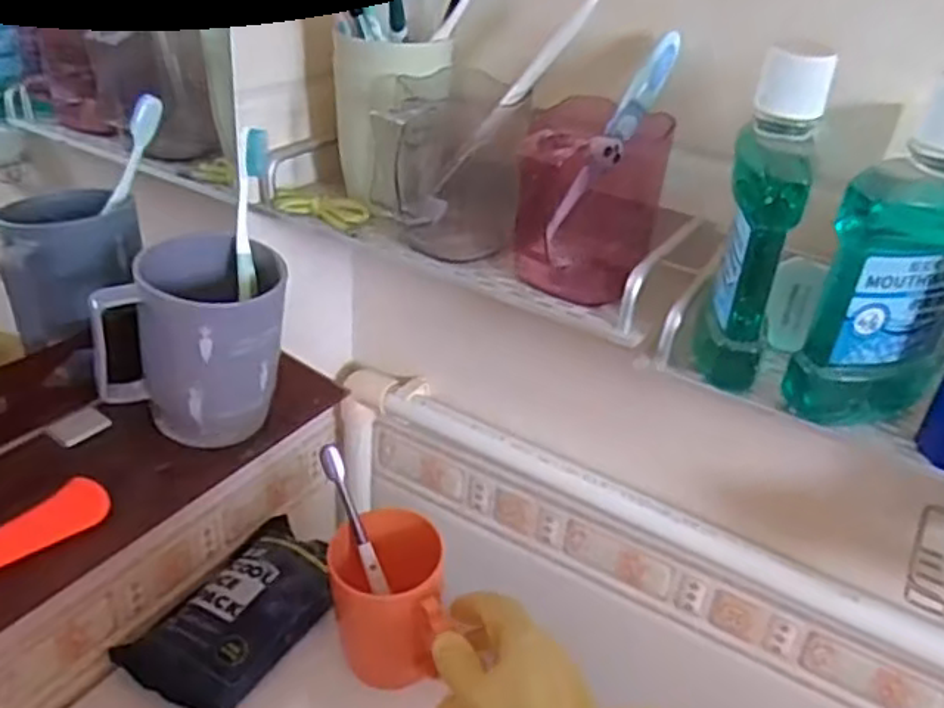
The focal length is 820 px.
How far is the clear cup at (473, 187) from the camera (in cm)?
54.0
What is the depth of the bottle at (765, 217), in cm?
41.7
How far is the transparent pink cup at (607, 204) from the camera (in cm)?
48.3
